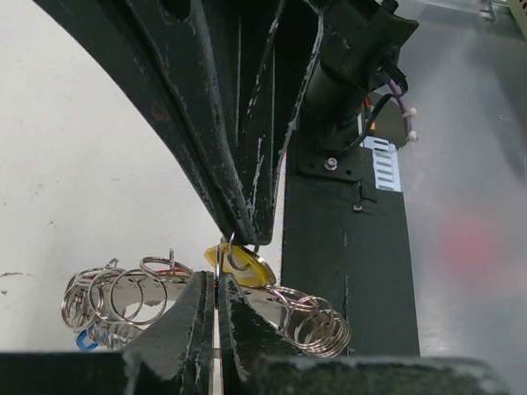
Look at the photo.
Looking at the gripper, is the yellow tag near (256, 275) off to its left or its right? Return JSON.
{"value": "right"}
